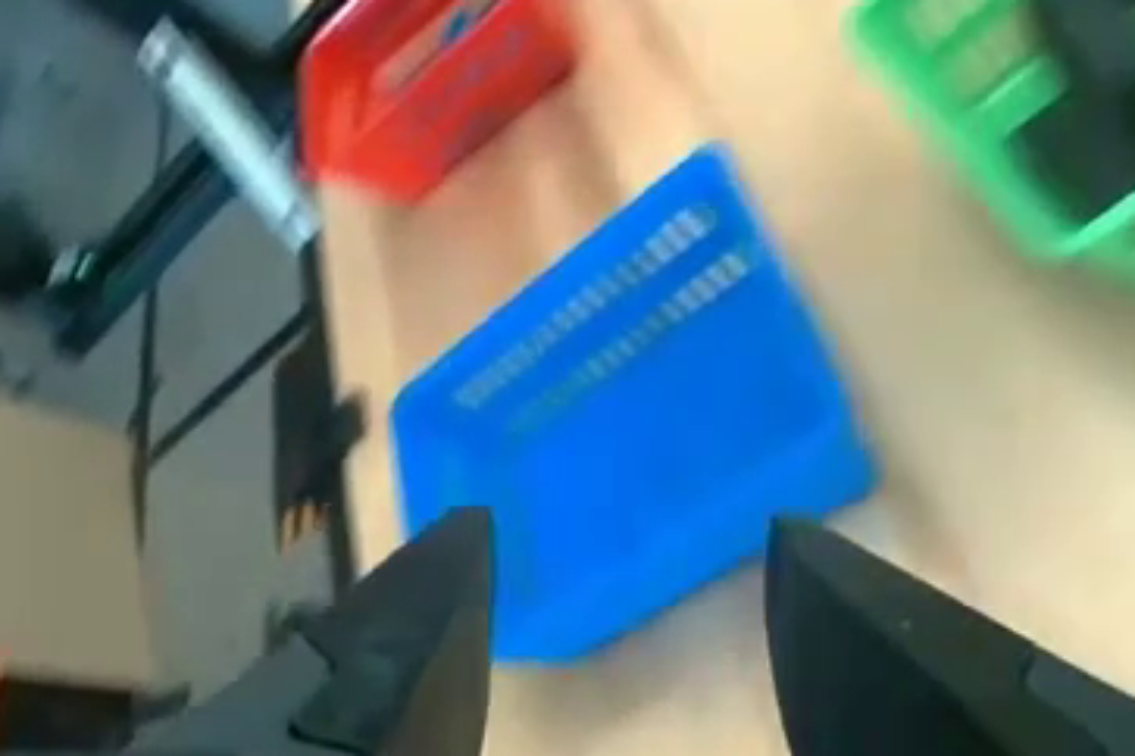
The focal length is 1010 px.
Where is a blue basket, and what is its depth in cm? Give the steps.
Location: (633, 417)
Edges: (533, 282), (705, 583)
Size in pixels = √((705 - 533)² + (583 - 282)²) = 347 px
Physical size ≈ 11.4 cm
Depth = focal length × physical size / size in pixels = 1010 × 11.4 / 347 = 33.2 cm
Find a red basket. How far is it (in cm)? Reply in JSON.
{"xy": [451, 92], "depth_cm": 46.8}
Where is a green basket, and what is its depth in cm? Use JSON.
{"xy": [936, 23], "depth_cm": 29.7}
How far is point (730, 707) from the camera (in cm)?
30.1
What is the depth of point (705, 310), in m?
0.358
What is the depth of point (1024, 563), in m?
0.260
